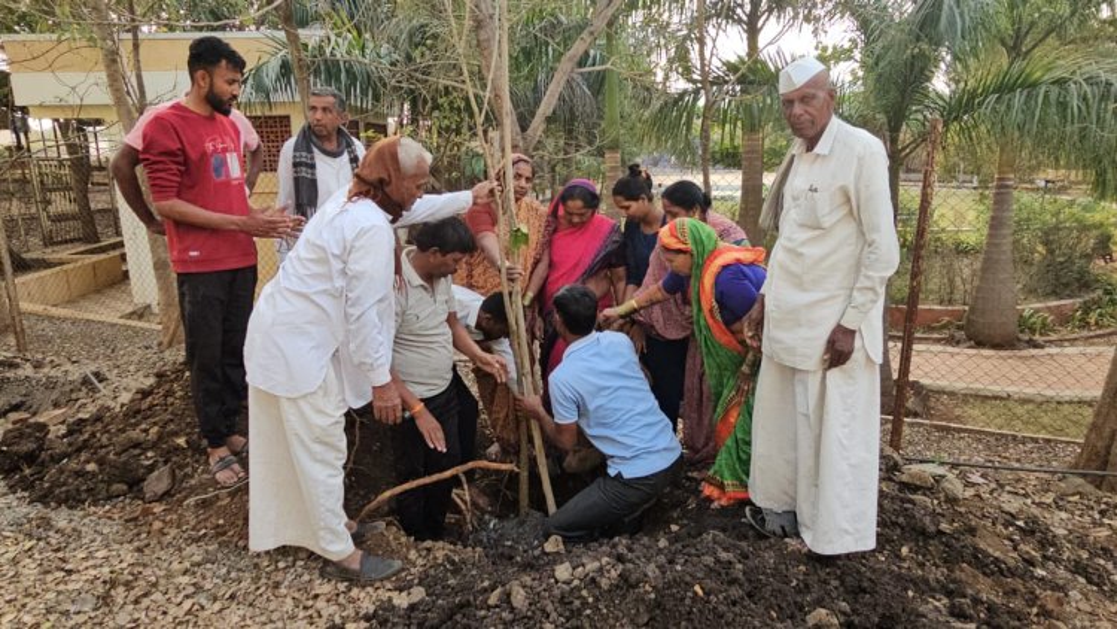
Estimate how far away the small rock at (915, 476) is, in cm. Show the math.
Edge pixels: (897, 473), (935, 482)
Real span ≈ 17.6 cm
Span in pixels = √((935 - 897)² + (482 - 473)²) = 39 px
Focal length ≈ 740 px
Depth = focal length × real span / span in pixels = 740 × 17.6 / 39 = 333.9 cm
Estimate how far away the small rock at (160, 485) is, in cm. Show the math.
Edge pixels: (142, 497), (175, 470)
Real span ≈ 18.5 cm
Span in pixels = √((175 - 142)² + (497 - 470)²) = 43 px
Depth = focal length × real span / span in pixels = 740 × 18.5 / 43 = 318.4 cm
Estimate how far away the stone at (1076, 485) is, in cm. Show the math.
Edge pixels: (1053, 490), (1099, 489)
Real span ≈ 22.8 cm
Span in pixels = √((1099 - 1053)² + (490 - 489)²) = 46 px
Depth = focal length × real span / span in pixels = 740 × 22.8 / 46 = 366.8 cm
